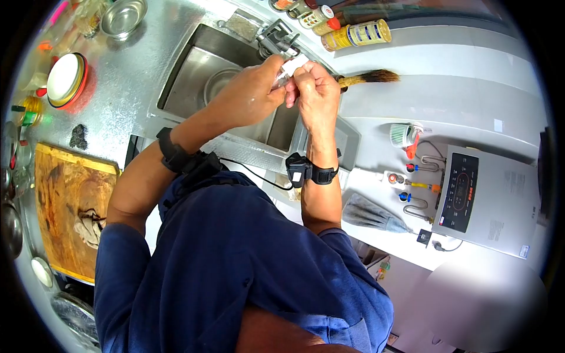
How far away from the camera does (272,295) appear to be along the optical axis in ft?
0.54

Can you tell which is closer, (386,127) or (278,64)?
(278,64)

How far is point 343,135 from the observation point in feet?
3.17

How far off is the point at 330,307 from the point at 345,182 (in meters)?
0.91

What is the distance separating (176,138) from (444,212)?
2.662ft

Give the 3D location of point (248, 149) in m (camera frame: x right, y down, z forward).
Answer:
(-0.104, -0.086, 0.653)

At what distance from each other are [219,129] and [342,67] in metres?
0.83

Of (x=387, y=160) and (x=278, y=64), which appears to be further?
(x=387, y=160)

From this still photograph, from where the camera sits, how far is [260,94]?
8.47 inches

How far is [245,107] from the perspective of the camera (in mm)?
211

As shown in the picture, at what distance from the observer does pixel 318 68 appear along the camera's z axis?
235mm

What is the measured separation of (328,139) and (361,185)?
0.74 meters

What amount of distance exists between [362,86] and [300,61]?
0.66 m

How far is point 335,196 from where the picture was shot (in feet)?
1.16

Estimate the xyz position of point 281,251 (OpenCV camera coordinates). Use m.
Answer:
(0.005, 0.111, 0.237)

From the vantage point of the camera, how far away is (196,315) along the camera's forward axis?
0.407 feet

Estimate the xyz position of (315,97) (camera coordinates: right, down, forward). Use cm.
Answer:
(5.4, -10.6, 23.6)

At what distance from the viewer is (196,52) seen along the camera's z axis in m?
0.59

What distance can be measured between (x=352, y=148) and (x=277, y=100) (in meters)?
0.82

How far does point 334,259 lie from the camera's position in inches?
9.26
